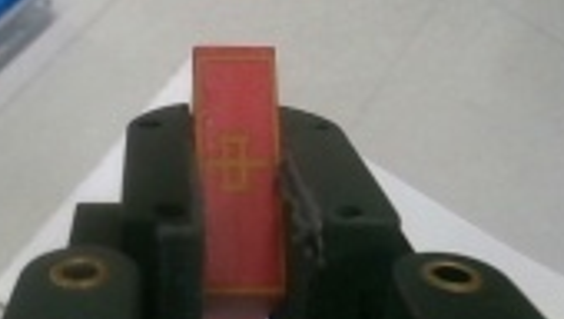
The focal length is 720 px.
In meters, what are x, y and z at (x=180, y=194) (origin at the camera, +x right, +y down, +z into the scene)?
(-0.013, 0.004, 0.090)

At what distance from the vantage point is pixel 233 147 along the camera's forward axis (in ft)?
0.342

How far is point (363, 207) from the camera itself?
90 mm

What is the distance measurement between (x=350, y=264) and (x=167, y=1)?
0.615 ft

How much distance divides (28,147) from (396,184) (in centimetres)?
11.6

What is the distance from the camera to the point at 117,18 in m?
0.244

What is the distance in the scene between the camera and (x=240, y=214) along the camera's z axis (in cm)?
10.1

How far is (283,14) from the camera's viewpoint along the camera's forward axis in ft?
0.872

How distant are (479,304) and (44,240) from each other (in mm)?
146

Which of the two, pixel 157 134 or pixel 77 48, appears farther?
pixel 77 48

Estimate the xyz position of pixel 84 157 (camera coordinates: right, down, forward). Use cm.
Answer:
(-6.0, -0.1, 21.2)

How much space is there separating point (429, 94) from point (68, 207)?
13.3 cm

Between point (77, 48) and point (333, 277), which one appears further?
point (77, 48)

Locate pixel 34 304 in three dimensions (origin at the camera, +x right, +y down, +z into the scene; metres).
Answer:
(-0.025, 0.015, 0.070)

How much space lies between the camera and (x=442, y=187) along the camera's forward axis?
0.245 meters

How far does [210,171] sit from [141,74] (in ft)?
0.459

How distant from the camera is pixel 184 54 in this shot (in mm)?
244

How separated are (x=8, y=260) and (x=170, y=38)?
0.096 metres

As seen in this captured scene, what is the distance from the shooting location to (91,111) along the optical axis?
0.222 m

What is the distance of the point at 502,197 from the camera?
0.250m
